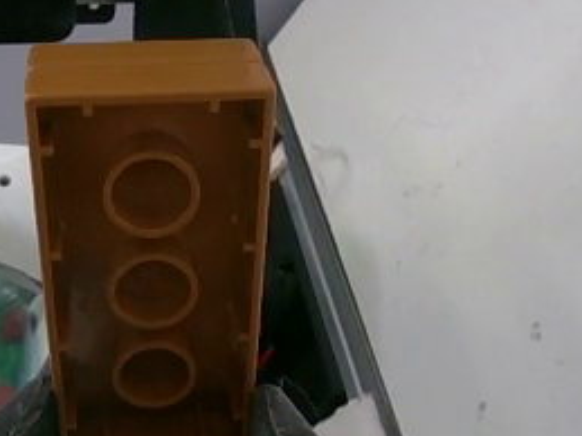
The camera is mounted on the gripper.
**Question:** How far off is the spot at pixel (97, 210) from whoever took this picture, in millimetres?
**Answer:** 122 millimetres.

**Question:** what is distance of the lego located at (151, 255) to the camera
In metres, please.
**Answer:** 0.124 metres.

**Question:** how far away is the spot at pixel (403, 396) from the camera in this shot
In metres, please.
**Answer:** 0.438 metres.

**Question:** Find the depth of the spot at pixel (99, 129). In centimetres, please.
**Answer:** 11.6 centimetres.

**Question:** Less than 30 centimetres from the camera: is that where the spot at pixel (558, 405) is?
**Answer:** No.

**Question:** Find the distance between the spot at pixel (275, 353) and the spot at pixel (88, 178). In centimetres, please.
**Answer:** 41.5 centimetres.

